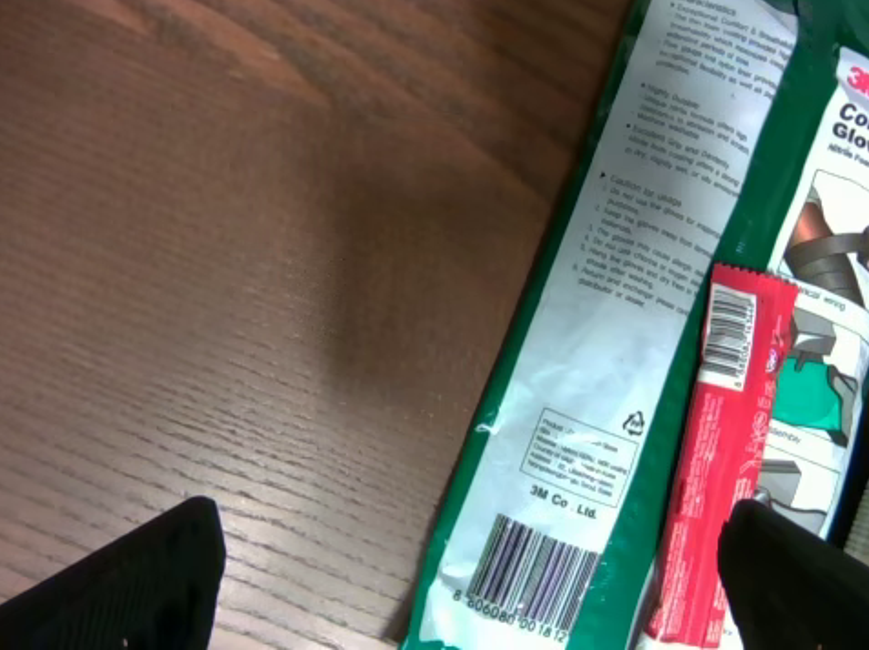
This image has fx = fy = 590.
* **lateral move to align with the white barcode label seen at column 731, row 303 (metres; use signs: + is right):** +0.09
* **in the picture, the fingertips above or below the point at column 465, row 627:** above
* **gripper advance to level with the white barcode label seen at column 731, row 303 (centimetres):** 11
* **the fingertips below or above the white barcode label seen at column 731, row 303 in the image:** below
